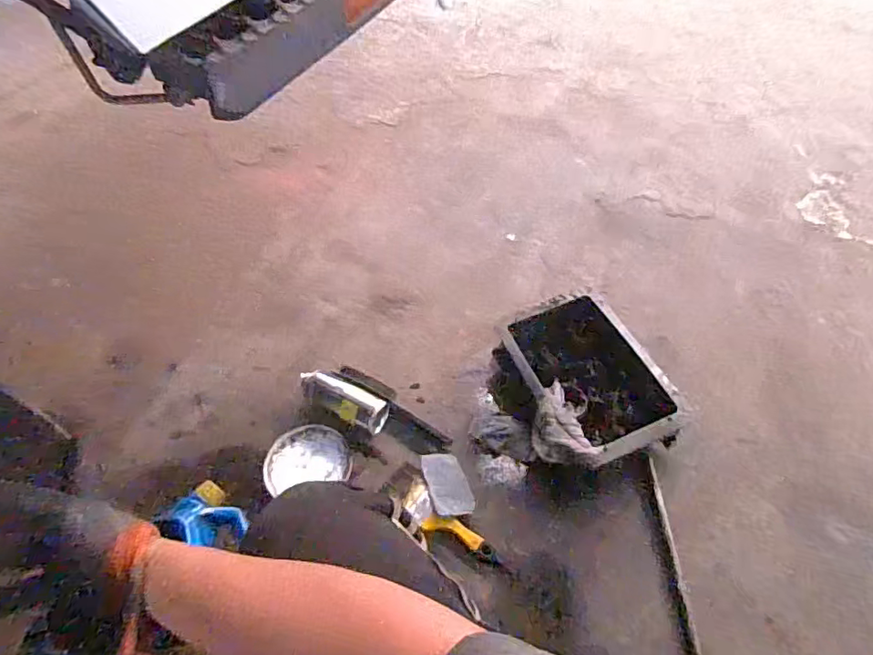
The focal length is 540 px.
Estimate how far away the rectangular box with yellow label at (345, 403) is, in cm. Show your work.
Endpoints: (300, 376), (386, 421)
Actual span ~ 18.4 cm
Span in the image = sqrt((386 - 300)**2 + (421 - 376)**2) = 97 px
Distance = focal length * actual span / span in the image = 540 * 18.4 / 97 = 102.4 cm
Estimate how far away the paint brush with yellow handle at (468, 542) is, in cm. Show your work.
Endpoints: (421, 522), (502, 564)
Actual span ~ 15.0 cm
Span in the image = sqrt((502 - 421)**2 + (564 - 522)**2) = 91 px
Distance = focal length * actual span / span in the image = 540 * 15.0 / 91 = 89.0 cm
